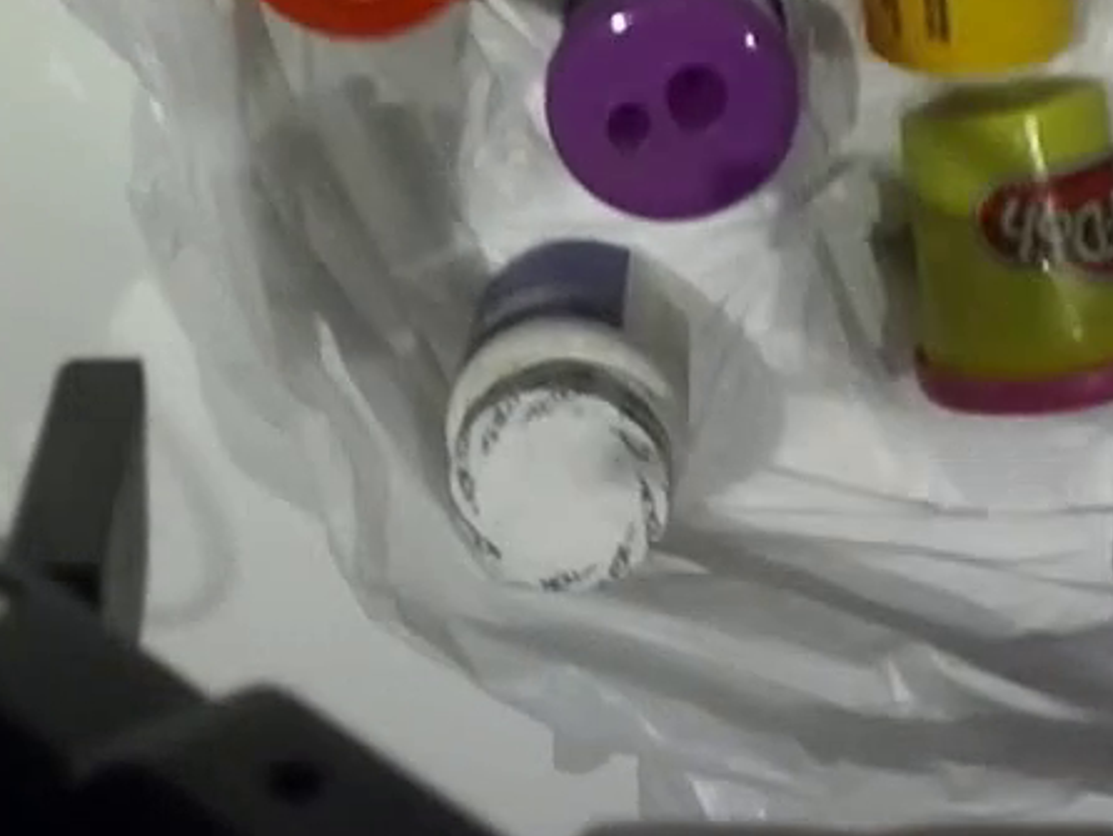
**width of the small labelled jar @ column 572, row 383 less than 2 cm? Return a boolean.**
false

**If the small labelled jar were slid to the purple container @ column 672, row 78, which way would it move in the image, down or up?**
up

